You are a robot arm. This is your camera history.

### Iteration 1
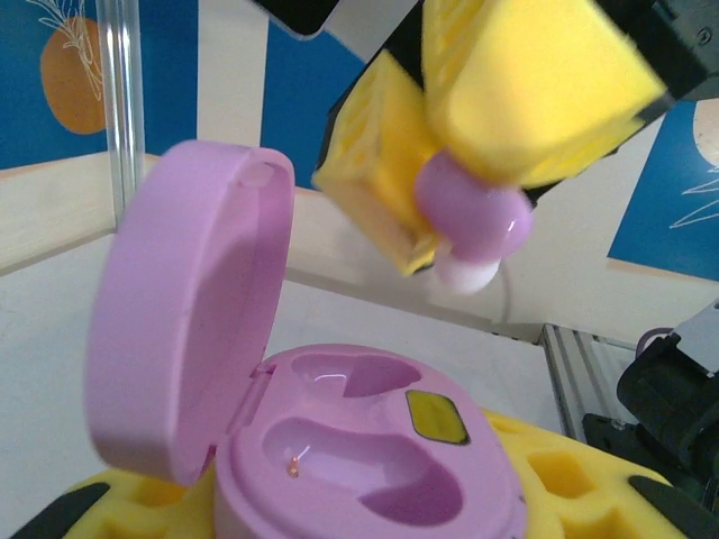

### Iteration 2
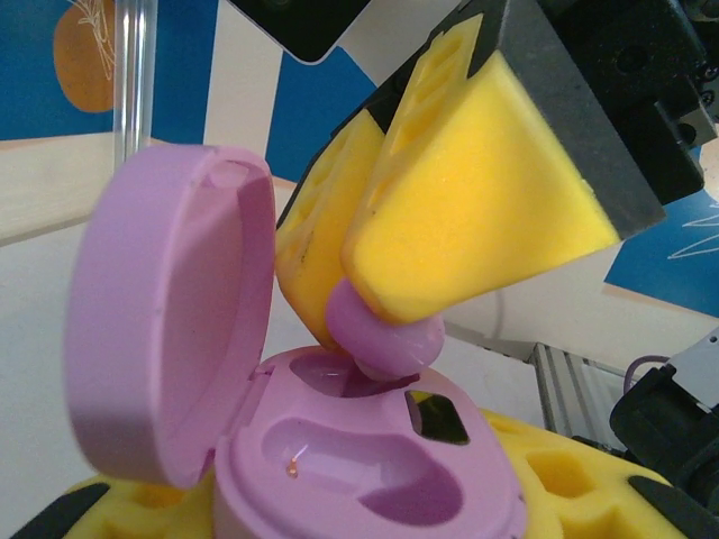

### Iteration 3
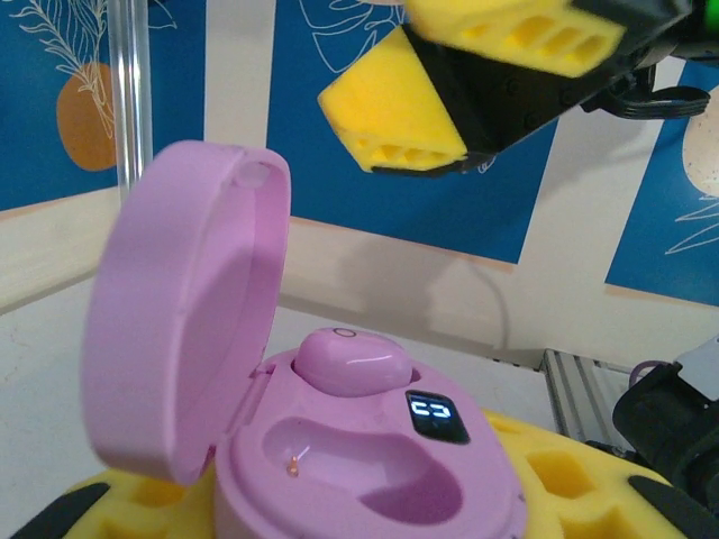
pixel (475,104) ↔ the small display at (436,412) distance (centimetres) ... 15.0
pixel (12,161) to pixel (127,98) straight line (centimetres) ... 20.9
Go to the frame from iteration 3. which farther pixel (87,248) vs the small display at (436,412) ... pixel (87,248)
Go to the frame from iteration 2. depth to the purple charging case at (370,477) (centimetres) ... 6.0
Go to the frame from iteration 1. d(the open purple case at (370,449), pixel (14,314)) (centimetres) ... 58.6
